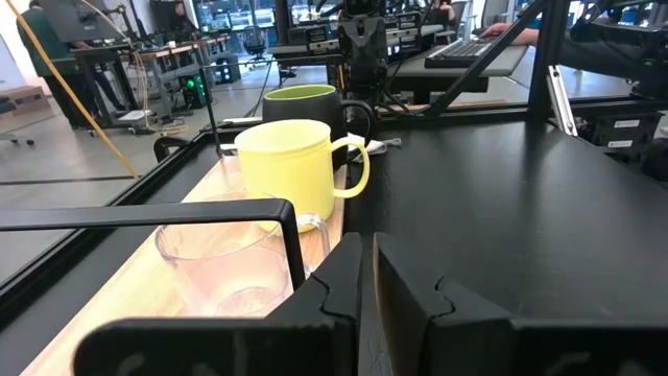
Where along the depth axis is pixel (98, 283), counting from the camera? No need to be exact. 36 centimetres
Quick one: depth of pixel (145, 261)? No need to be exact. 32 centimetres
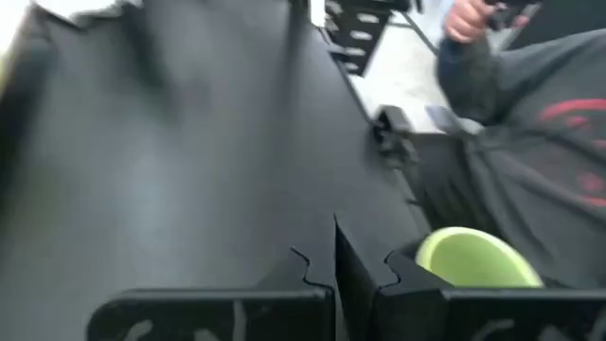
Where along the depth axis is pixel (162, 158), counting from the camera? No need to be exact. 31 centimetres
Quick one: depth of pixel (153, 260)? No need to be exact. 25 centimetres
